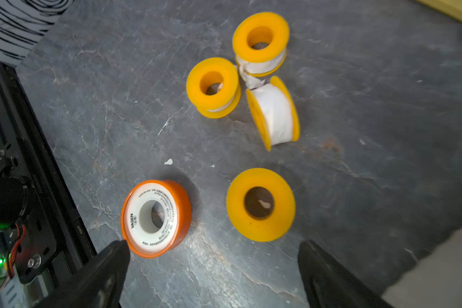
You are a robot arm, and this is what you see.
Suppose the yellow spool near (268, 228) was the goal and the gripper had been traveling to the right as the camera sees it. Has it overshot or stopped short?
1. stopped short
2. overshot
1

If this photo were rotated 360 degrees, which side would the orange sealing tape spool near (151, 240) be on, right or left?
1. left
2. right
1

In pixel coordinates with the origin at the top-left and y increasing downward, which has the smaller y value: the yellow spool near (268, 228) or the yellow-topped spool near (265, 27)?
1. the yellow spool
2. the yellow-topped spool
2

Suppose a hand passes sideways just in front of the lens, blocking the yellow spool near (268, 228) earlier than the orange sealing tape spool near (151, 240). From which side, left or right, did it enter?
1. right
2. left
1

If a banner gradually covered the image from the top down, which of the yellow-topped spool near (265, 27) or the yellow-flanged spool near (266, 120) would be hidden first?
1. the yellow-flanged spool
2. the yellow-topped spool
2

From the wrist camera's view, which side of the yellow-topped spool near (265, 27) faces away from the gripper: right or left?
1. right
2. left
1

